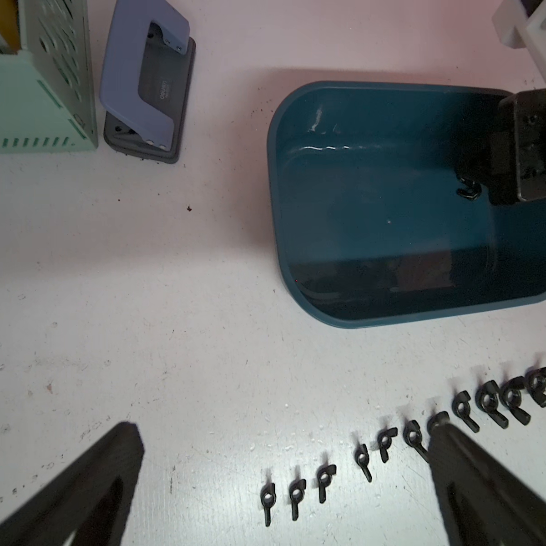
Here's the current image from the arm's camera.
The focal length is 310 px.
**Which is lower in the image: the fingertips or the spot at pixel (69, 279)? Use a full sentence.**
In the image, the fingertips appear lower than the spot at pixel (69, 279).

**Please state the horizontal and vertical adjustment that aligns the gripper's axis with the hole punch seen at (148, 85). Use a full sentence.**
Centering the claw on the hole punch seen at (148, 85) means moving it 4.2 in left and 3.9 in up.

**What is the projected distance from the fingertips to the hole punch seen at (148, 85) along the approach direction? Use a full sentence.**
Along the gripper's pointing direction, the hole punch seen at (148, 85) lies ahead of the fingertips by 8.5 in.

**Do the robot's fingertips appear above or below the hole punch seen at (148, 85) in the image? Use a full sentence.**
In the image, the robot's fingertips are below the hole punch seen at (148, 85).

